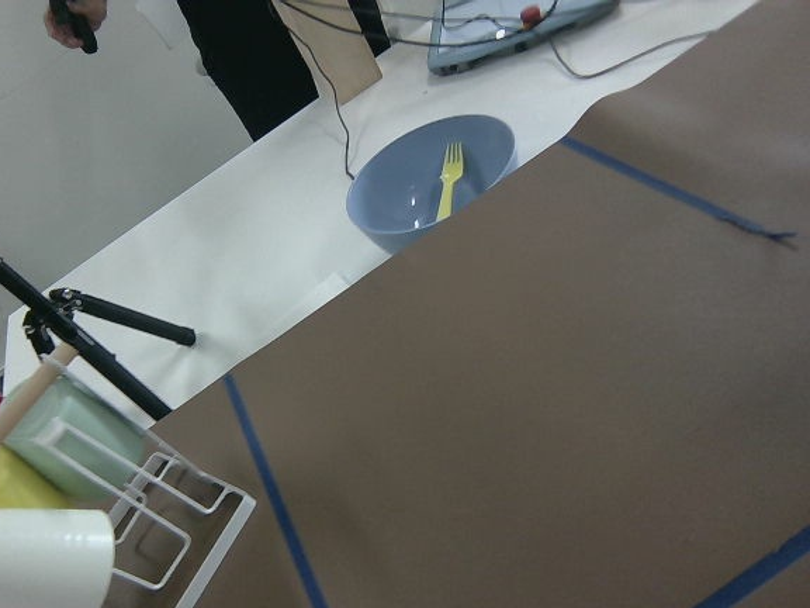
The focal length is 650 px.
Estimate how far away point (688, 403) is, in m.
0.400
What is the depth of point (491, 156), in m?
0.726
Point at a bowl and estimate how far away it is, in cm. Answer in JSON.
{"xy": [395, 190], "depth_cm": 77.1}
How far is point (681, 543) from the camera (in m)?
0.353
